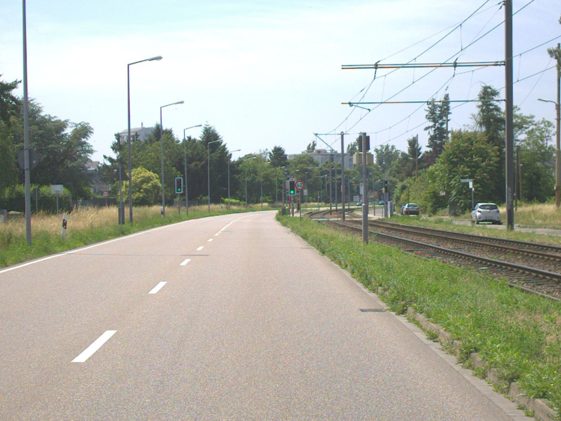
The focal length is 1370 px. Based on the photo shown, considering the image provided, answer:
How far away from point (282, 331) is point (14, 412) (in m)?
6.12

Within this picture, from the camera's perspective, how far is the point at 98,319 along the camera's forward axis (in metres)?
16.2

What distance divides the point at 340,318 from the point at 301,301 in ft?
8.54

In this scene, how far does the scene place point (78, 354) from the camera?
12.8 meters

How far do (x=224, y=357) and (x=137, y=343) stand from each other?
4.84 feet

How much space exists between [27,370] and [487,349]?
4.06 m

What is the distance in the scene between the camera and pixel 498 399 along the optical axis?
10180 mm

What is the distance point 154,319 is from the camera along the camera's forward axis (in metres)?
16.3

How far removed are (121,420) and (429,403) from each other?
91.0 inches

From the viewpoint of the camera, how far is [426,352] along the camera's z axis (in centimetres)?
1307

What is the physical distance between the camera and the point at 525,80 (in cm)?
6067

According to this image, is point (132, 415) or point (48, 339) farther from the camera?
point (48, 339)

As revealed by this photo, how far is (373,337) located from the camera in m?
14.5

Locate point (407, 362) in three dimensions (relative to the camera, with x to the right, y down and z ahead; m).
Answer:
(1.14, 1.35, 12.30)

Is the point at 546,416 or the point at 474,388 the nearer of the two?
the point at 546,416

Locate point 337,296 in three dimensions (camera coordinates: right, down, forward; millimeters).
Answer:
(829, 1239, 20024)

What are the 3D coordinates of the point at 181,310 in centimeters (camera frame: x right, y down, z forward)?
(-128, 128, 1764)

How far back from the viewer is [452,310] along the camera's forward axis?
49.7 ft

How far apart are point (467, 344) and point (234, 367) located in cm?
223

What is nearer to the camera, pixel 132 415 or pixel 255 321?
pixel 132 415

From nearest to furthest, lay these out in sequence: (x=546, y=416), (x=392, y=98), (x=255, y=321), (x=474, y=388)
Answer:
1. (x=546, y=416)
2. (x=474, y=388)
3. (x=255, y=321)
4. (x=392, y=98)

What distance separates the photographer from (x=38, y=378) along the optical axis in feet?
36.3

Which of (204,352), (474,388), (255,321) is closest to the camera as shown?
(474,388)
